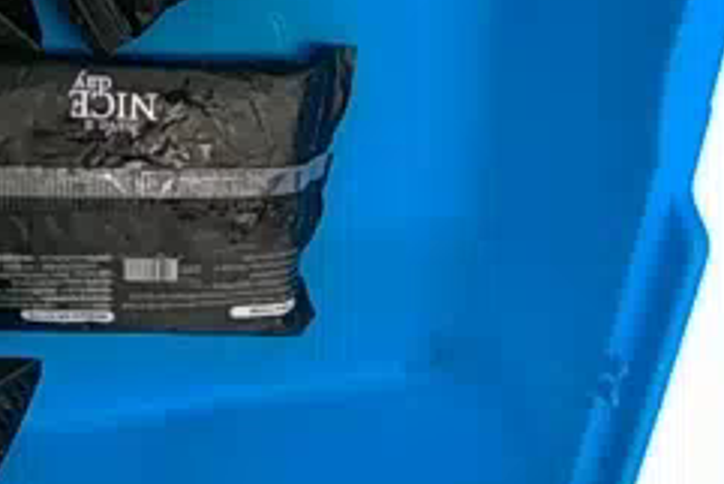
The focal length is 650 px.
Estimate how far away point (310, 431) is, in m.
0.232
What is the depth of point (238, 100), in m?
0.169
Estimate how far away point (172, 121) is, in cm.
16.7
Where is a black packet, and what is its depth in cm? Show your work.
Position in the image: (121, 178)
Edges: (74, 330), (85, 63)
Span in the image = √((85 - 74)² + (330 - 63)²) = 267 px
True span ≈ 7.4 cm
Depth = focal length · true span / span in the image = 650 · 7.4 / 267 = 18.0 cm
